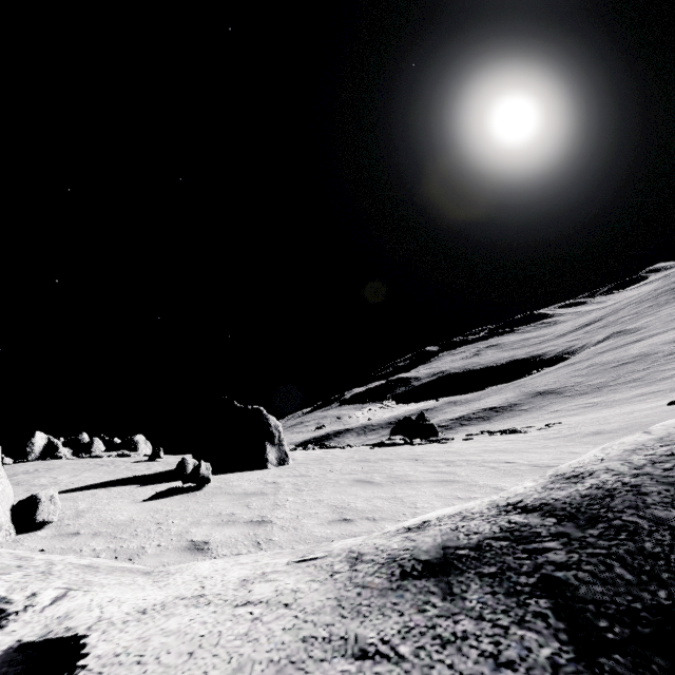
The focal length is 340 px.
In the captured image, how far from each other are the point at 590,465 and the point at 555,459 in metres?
7.88

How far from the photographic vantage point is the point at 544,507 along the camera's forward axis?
7.23ft

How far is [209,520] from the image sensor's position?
580cm

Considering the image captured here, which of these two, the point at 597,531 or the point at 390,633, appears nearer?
the point at 390,633

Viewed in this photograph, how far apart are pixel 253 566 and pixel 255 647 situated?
35.3 inches

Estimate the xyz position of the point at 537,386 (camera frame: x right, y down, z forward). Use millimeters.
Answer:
(39788, 9763, 67188)

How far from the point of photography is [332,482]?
8188 millimetres

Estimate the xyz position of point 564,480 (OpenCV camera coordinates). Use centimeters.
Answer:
(163, 102, 242)

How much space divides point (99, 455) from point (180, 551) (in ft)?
79.6

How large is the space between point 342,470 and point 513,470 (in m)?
4.54

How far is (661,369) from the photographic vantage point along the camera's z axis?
46.1m

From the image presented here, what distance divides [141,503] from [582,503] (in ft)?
26.1

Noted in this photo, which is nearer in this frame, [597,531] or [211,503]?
[597,531]

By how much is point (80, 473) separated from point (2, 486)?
7561 mm

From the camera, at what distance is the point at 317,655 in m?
1.57

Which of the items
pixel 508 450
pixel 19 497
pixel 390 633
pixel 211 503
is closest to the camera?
pixel 390 633

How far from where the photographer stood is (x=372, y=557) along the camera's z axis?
228 cm

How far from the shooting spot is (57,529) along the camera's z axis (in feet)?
18.4

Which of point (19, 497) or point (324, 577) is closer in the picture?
point (324, 577)

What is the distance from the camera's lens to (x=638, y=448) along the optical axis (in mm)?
2475

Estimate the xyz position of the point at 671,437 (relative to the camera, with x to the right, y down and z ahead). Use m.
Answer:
(2.45, 0.73, 2.48)

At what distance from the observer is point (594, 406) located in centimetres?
4031

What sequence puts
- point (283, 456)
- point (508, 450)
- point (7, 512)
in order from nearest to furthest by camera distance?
1. point (7, 512)
2. point (508, 450)
3. point (283, 456)
